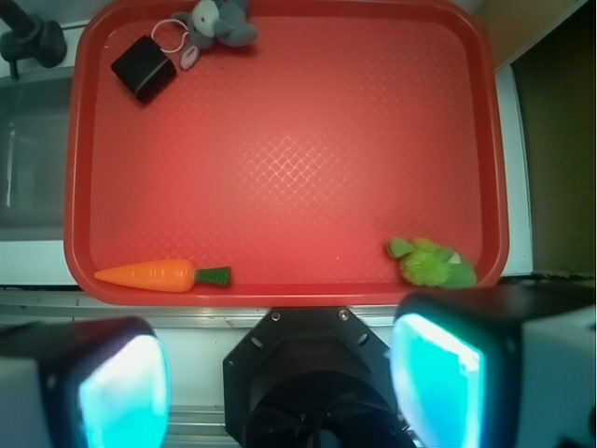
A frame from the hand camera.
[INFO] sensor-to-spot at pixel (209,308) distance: 27 cm.
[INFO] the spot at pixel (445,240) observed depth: 29 cm.
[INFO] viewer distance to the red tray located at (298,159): 29 cm.
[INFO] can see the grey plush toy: Yep.
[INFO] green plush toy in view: Yep.
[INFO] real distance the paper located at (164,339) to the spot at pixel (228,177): Not found.
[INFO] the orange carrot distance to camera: 26 cm.
